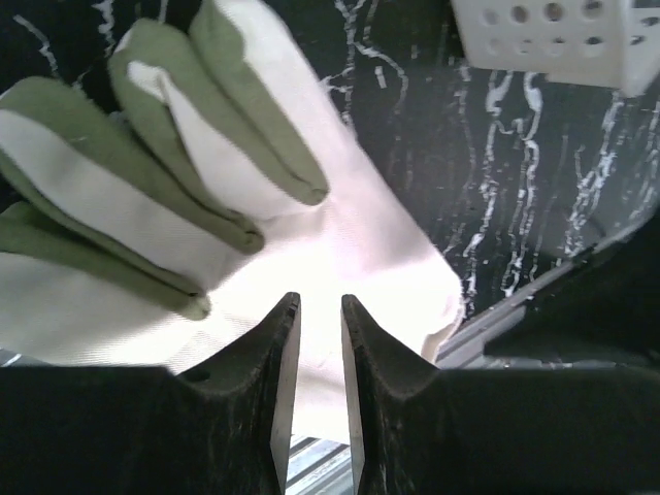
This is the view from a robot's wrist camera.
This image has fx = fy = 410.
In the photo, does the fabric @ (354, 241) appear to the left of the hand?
nope

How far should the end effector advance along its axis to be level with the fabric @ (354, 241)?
0.043 m

